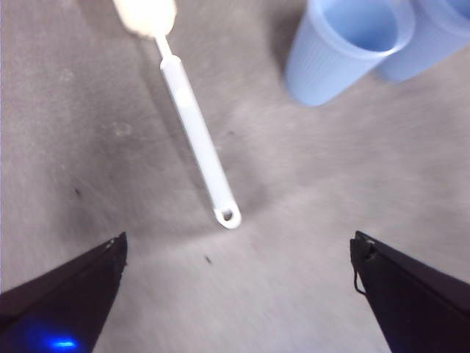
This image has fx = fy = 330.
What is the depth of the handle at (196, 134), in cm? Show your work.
Physical size ≈ 17.0 cm
Edges: (165, 55), (233, 228)
Size in pixels = √((233 - 165)² + (228 - 55)²) = 186 px
Depth = focal length × physical size / size in pixels = 330 × 17.0 / 186 = 30.2 cm
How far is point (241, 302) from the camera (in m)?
0.277
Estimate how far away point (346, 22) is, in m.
0.305
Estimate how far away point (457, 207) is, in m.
0.343
